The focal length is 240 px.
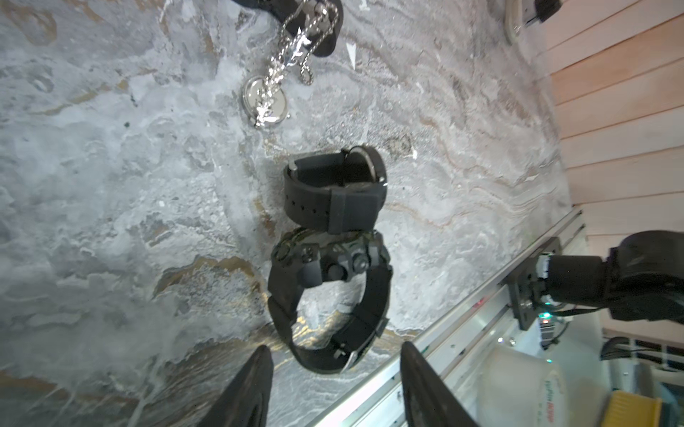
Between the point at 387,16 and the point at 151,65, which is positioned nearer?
the point at 151,65

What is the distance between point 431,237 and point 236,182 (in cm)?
17.2

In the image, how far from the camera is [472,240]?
260 mm

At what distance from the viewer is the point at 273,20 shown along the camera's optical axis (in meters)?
0.152

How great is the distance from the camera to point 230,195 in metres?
0.129

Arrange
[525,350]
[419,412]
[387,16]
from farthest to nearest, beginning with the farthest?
[525,350], [387,16], [419,412]

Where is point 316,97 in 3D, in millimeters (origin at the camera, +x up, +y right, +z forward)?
(78, -13, 165)

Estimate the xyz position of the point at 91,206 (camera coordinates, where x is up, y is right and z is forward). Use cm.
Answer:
(0.5, -10.1, 9.9)

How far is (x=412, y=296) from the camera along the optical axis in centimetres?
20.1

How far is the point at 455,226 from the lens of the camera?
0.804 ft

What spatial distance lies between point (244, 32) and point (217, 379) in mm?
179

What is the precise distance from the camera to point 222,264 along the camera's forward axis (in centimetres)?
12.4

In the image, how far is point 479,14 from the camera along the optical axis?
32.0 cm

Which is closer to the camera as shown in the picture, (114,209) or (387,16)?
(114,209)

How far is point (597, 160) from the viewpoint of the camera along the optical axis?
0.497 m

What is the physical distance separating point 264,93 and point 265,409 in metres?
0.140

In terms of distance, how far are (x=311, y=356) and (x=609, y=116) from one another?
70.0 centimetres

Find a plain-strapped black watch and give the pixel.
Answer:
[333, 185]
